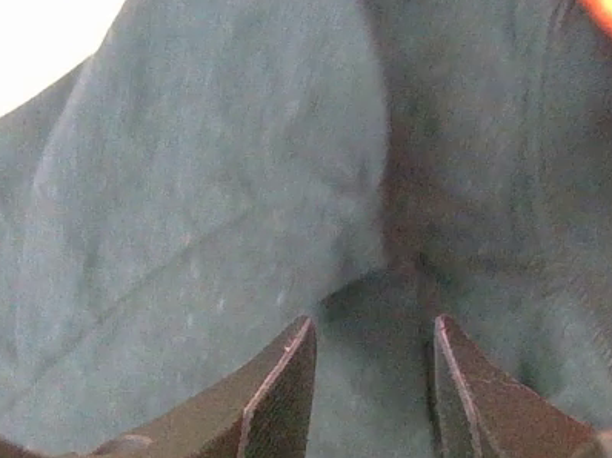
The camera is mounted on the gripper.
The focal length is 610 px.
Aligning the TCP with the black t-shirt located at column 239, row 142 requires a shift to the left.
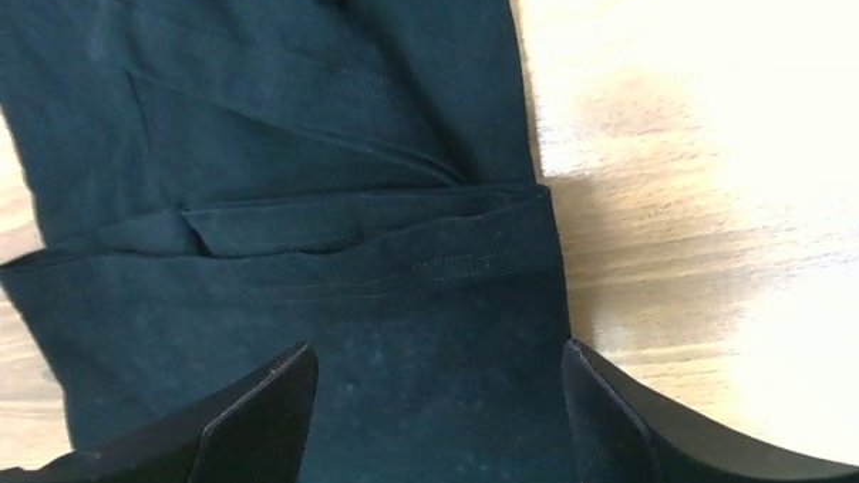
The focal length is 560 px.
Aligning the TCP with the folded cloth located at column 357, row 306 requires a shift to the left.
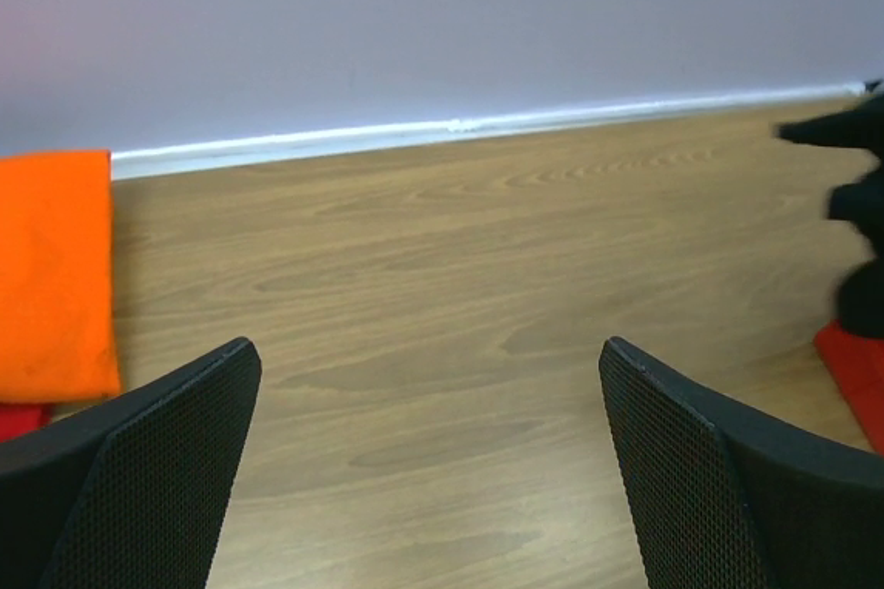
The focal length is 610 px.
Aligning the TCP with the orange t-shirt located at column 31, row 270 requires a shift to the left.
